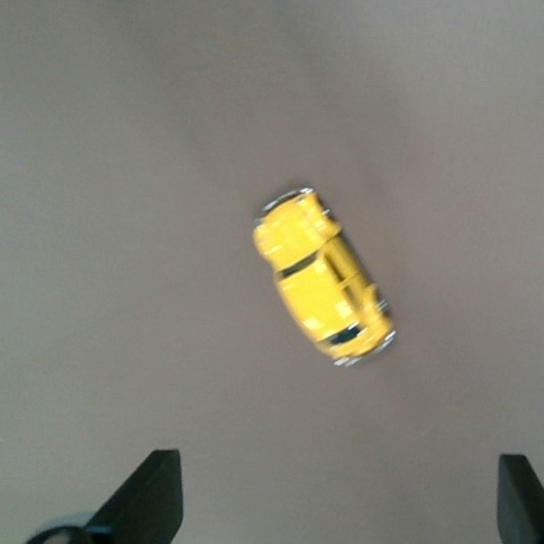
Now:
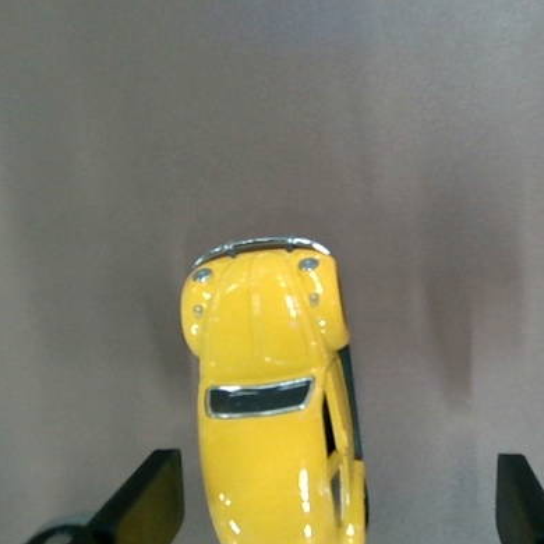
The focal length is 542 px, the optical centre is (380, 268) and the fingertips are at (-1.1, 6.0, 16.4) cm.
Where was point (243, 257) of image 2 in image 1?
[275, 210]
